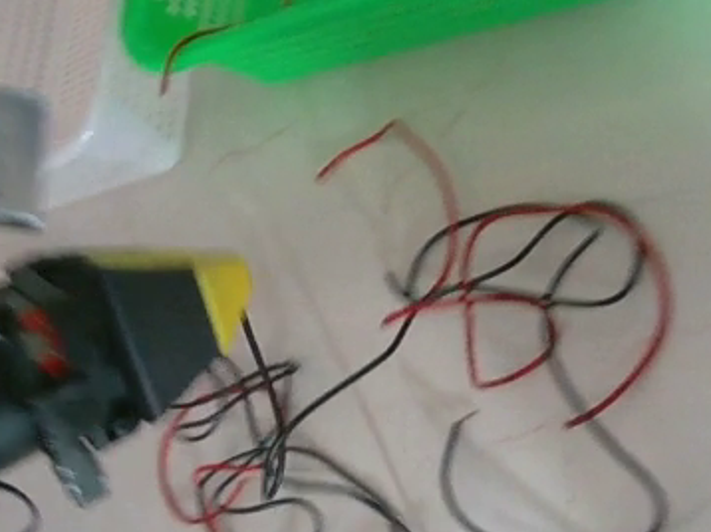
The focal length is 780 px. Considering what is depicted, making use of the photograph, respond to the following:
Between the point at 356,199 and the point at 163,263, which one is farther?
the point at 356,199

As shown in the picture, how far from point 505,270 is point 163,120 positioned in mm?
281

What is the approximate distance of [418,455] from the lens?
0.39m

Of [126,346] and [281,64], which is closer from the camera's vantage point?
[126,346]

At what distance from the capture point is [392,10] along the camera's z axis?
401 millimetres

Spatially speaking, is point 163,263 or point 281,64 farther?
point 281,64

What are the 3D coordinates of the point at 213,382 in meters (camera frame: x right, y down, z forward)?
(-0.091, 0.074, 0.492)

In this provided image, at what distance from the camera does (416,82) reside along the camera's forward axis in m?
0.47

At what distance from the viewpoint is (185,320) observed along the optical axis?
27.0cm

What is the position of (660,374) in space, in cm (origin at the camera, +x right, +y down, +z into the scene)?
(12.8, 4.6, 34.0)

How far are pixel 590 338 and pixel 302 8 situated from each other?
20.9 cm

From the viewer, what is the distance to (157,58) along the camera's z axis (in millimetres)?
468

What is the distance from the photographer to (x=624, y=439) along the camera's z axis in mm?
340

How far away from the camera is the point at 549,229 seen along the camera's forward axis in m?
0.39

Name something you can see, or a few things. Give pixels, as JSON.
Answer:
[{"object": "cables", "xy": [511, 290]}]

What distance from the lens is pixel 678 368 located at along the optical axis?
1.104ft

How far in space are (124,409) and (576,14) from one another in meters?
0.30
